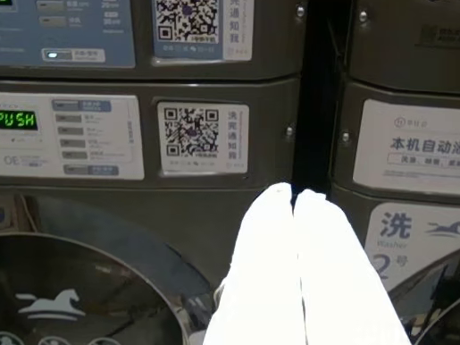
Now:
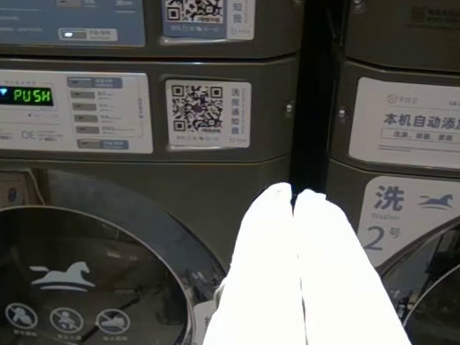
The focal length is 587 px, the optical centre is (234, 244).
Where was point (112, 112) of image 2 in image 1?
[101, 136]
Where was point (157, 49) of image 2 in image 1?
[148, 70]
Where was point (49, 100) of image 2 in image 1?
[33, 124]
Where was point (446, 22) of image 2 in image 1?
[458, 42]
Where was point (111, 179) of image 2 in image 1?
[100, 205]
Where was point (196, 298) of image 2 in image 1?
[192, 325]
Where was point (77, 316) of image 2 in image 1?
out of view
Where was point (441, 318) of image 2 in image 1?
out of view
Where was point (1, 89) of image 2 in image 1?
out of view
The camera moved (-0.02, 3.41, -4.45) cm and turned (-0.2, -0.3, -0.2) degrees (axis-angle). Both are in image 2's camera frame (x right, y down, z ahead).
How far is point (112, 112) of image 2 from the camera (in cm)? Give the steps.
Same point in image 1: (101, 136)
Lens distortion: small
Without the rotation = (101, 136) rotated by (0.2, 0.3, 0.2) degrees = (105, 134)
Parallax in y = 134 - 112 = 22 px
Pixels from centre = 134 - 244 = -110 px
Depth = (focal length × move down - pixels from centre × move ahead) / parallax = (587 × 3.41 - (-110) × (-4.45)) / 22 = (2001.67 - 489.5) / 22 = 1512.17 / 22 = 68.7 cm
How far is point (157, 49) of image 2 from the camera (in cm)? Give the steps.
Same point in image 1: (148, 70)
Lens distortion: small
Without the rotation = (148, 70) rotated by (0.2, 0.3, 0.2) degrees = (152, 68)
Parallax in y = 68 - 49 = 19 px
Pixels from centre = 68 - 244 = -176 px
Depth = (focal length × move down - pixels from centre × move ahead) / parallax = (587 × 3.41 - (-176) × (-4.45)) / 19 = (2001.67 - 783.2) / 19 = 1218.47 / 19 = 64.1 cm
